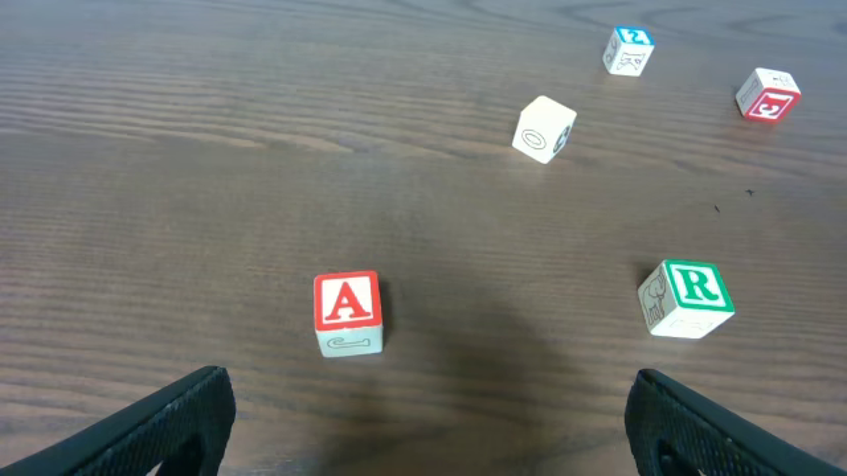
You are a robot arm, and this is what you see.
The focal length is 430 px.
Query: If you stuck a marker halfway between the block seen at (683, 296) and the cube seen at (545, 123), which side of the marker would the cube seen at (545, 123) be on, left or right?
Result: Left
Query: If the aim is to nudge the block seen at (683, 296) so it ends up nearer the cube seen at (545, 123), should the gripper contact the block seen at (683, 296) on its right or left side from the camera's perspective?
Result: Right
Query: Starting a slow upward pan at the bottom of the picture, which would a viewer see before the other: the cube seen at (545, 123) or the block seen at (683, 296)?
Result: The block
